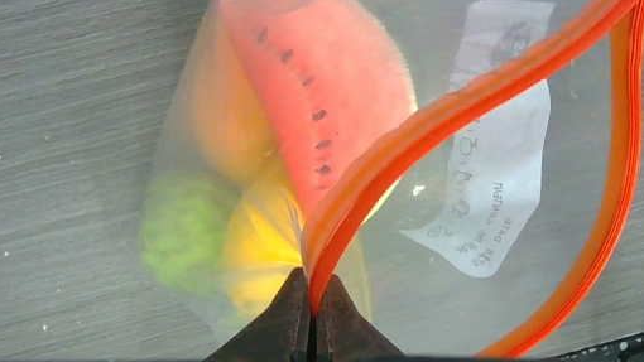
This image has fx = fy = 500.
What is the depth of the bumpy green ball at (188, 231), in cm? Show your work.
Real size ≈ 6.1 cm
Endpoints: (142, 221), (222, 240)
Size in the image = √((222 - 142)² + (240 - 221)²) = 82 px
Distance from the camera = focal length × real size / size in the image = 500 × 6.1 / 82 = 37.2 cm
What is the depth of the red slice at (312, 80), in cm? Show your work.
Real size ≈ 10.2 cm
Endpoints: (262, 102), (396, 45)
Size in the image = √((396 - 262)² + (102 - 45)²) = 146 px
Distance from the camera = focal length × real size / size in the image = 500 × 10.2 / 146 = 34.9 cm
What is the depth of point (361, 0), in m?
0.34
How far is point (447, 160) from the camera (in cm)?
38.3
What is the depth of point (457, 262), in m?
0.41
